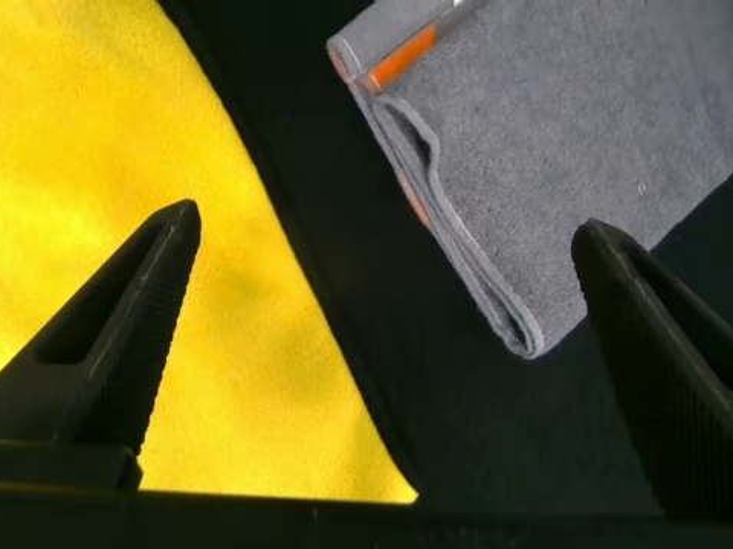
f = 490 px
The depth of the surface at (709, 157) is 0.32 m.
Between the yellow towel at pixel (37, 153) and the surface at (248, 443), the one closer to the camera is the yellow towel at pixel (37, 153).
The real-world distance between the yellow towel at pixel (37, 153) and the surface at (235, 407) is approximately 0.13 m.
